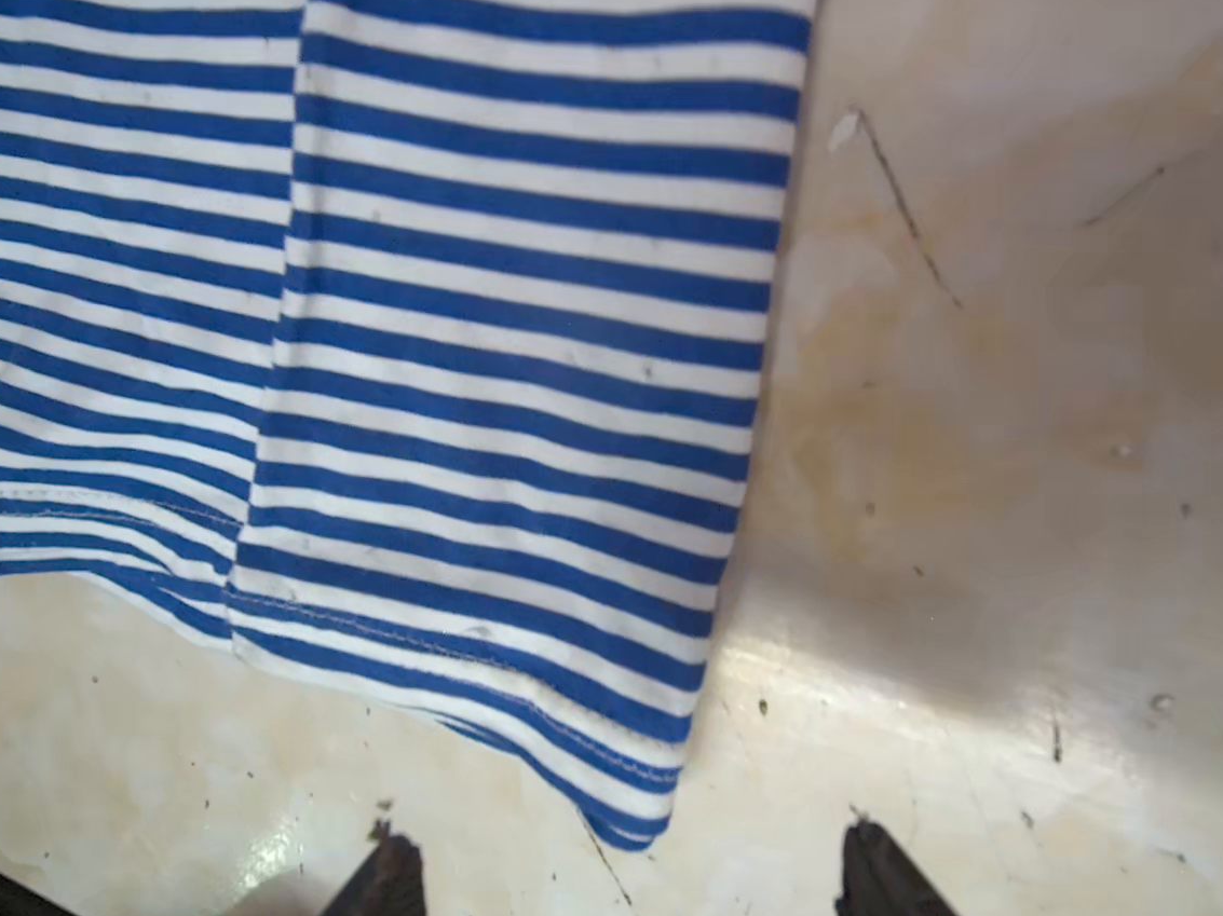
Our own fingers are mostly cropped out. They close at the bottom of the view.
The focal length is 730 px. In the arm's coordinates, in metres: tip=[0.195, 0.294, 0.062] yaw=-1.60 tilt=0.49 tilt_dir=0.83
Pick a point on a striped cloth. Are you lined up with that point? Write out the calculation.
Striped cloth: pixel (381, 100)
Going straight down, the gripper lands at: (745, 697)
Offset right in the picture ≈ -0.068 m
Offset up in the picture ≈ 0.108 m
Picture right, in the arm's axes = (cos(yaw), sin(yaw)) = (cos(-1.60), sin(-1.60)) = (-0.029, -1.000)
Picture up, in the arm's axes = (-sin(yaw), cos(yaw)) = (1.000, -0.029)
Move = offset right * picture right + offset up * picture up = -0.068 * (-0.029, -1.000) + 0.108 * (1.000, -0.029) = (0.110, 0.065) m
New position = tip + move = (0.195, 0.294) + (0.110, 0.065) = (0.305, 0.359) m
Distance to move = sqrt(0.110^2 + 0.065^2) = 0.128 m
Lined up (within 0.02 m)? 0.128 >= 0.02, so no
